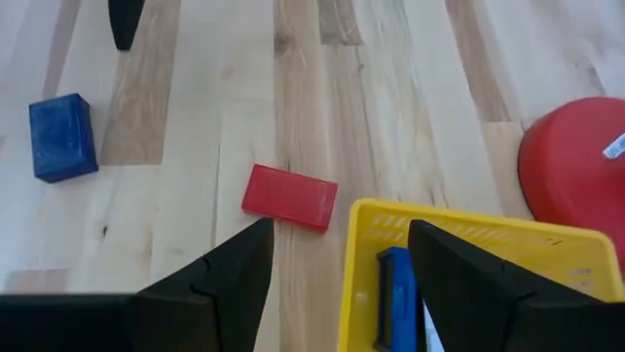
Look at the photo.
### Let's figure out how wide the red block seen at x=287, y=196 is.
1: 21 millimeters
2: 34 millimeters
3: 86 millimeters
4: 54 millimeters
2: 34 millimeters

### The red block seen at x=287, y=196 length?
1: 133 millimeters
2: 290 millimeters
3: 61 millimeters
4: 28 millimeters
3: 61 millimeters

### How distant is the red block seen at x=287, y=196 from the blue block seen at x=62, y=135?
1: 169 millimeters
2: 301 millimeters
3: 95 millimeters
1: 169 millimeters

